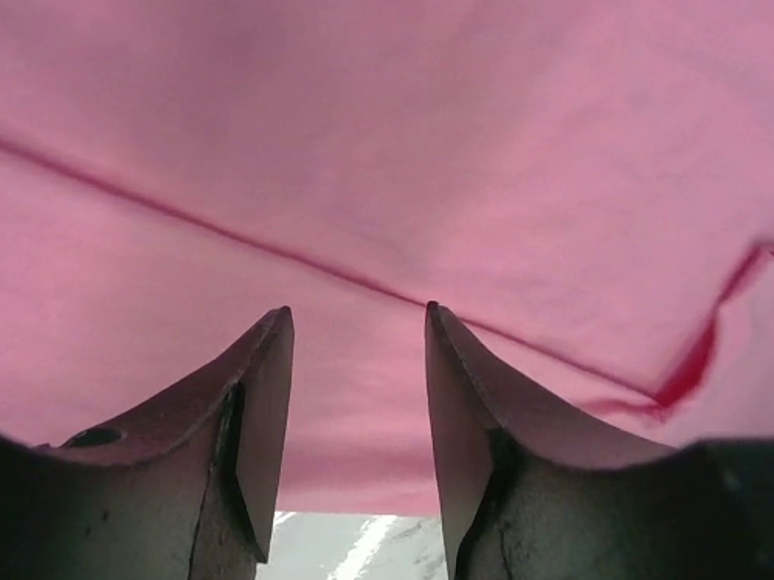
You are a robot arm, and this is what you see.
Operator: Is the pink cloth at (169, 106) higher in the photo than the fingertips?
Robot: Yes.
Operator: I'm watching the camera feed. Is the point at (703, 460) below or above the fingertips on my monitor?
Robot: The point at (703, 460) appears below the fingertips in the image.
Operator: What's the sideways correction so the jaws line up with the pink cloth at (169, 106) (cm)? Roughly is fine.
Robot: About 5cm to the left.
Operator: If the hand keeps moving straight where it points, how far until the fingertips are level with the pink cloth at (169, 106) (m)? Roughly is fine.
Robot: 0.06m from the fingertips.
